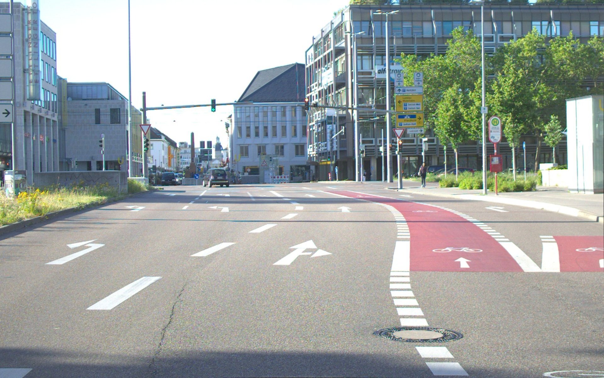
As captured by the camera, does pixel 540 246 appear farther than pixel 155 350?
Yes

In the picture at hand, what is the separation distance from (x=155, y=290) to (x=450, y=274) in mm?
4035

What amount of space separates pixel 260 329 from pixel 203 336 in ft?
1.94

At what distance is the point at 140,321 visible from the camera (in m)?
10.1

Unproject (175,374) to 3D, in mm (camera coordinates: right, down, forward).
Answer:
(-897, 1357, 7782)

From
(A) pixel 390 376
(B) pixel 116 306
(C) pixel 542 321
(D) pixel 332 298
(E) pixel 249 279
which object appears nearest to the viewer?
(A) pixel 390 376

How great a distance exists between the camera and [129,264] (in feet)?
50.6

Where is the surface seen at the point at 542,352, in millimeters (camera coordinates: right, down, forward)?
(1969, 1350, 8762)

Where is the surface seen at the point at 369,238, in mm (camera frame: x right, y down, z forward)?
(1318, 1008, 20371)

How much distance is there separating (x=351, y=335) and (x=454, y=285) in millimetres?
3769

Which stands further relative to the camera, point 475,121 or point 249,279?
point 475,121

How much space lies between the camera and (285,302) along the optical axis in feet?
38.0

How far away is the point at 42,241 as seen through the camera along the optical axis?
19.6m

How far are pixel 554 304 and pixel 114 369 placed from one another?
5.39 metres

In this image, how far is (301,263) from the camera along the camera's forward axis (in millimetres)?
15616

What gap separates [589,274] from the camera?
1417 cm

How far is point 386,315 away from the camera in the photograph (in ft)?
34.8

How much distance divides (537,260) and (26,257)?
771 cm

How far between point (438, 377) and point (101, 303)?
15.7 ft

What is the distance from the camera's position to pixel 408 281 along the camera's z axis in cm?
1340

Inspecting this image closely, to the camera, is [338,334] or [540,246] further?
[540,246]

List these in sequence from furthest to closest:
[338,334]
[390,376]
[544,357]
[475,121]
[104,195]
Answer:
[475,121]
[104,195]
[338,334]
[544,357]
[390,376]

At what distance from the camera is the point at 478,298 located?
39.0 feet
